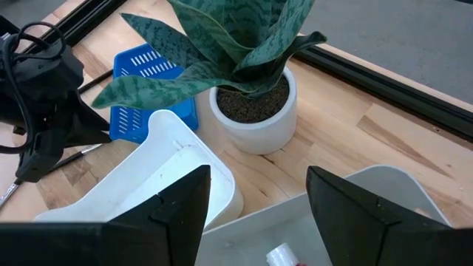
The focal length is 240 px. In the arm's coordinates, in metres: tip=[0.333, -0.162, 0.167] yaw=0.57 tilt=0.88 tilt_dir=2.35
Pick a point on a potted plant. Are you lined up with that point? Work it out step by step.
Potted plant: pixel (248, 36)
Spot straight below the gripper: (285, 225)
Error right in the image ≈ -0.009 m
Error up in the image ≈ 0.129 m
Image right, in the arm's axes = (cos(yaw), sin(yaw)) = (cos(0.57), sin(0.57)) = (0.842, 0.540)
Image up, in the arm's axes = (-sin(yaw), cos(yaw)) = (-0.540, 0.842)
Move = error right * image right + error up * image up = -0.009 * (0.842, 0.540) + 0.129 * (-0.540, 0.842) = (-0.077, 0.104) m
Target = tip + move = (0.333, -0.162) + (-0.077, 0.104) = (0.256, -0.058) m
Distance to move = sqrt((-0.077)^2 + 0.104^2) = 0.129 m
Lined up (within 0.02 m)? 0.129 >= 0.02, so no
